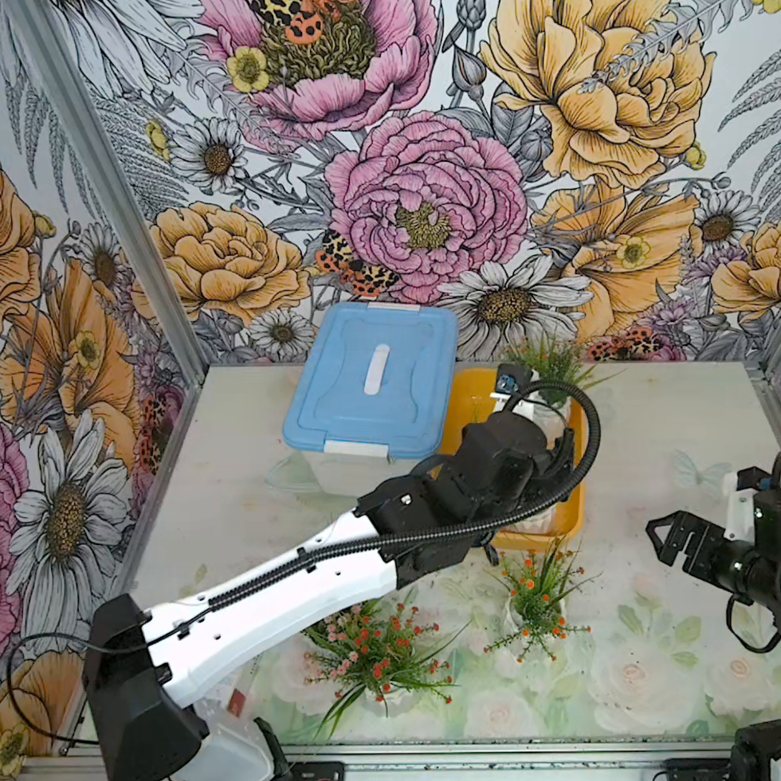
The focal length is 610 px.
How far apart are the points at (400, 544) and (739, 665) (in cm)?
64.3
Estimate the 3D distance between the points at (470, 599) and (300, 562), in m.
0.515
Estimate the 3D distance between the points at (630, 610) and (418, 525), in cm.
54.7
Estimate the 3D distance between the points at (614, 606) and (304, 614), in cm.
59.0
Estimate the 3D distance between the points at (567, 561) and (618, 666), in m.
0.191
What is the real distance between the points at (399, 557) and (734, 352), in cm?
103.9
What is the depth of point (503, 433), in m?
0.513
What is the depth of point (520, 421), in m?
0.542
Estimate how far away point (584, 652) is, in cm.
87.5
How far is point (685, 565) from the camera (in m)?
0.699
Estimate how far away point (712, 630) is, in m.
0.894
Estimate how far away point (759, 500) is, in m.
0.617
